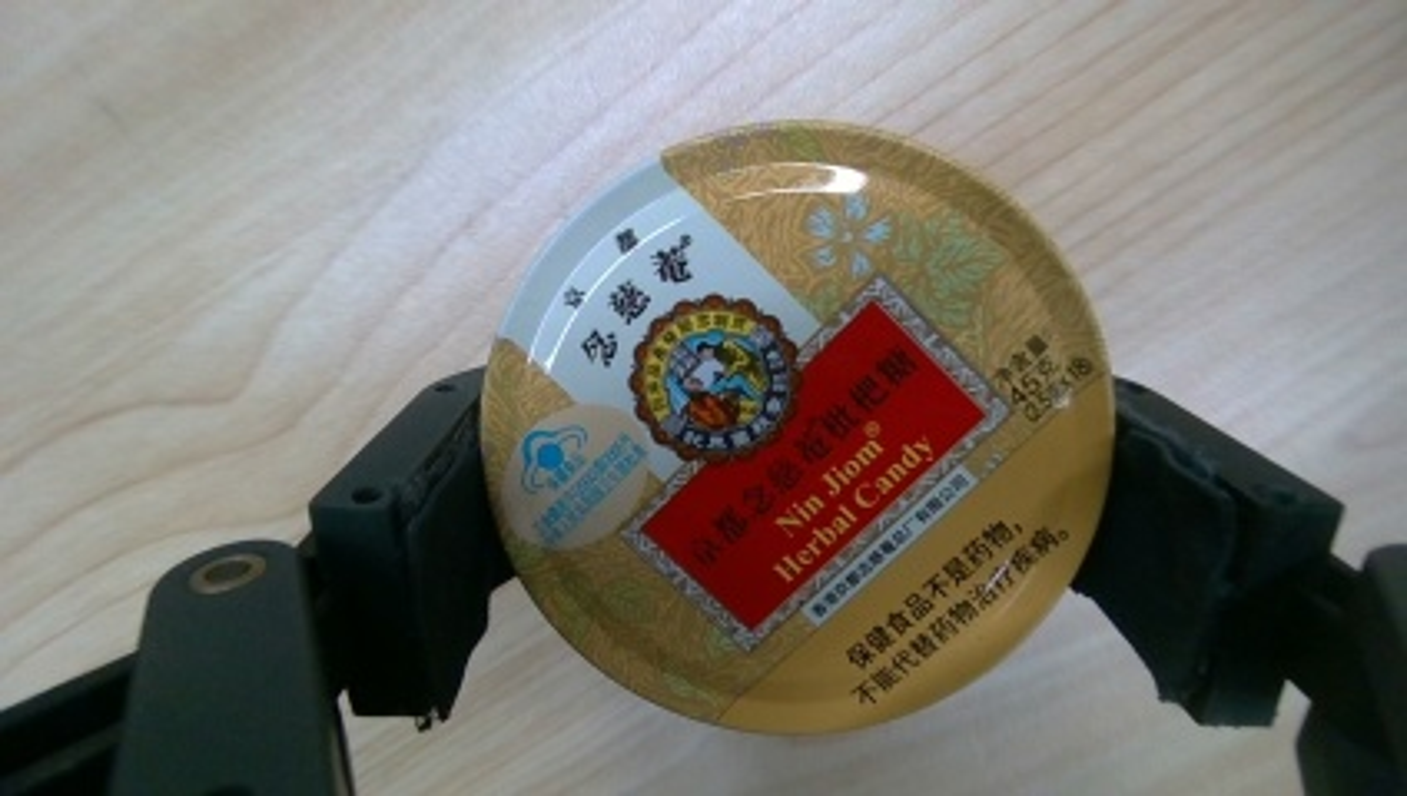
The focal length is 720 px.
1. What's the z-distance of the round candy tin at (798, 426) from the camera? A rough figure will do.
0.07 m
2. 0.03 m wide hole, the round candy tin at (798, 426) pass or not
no
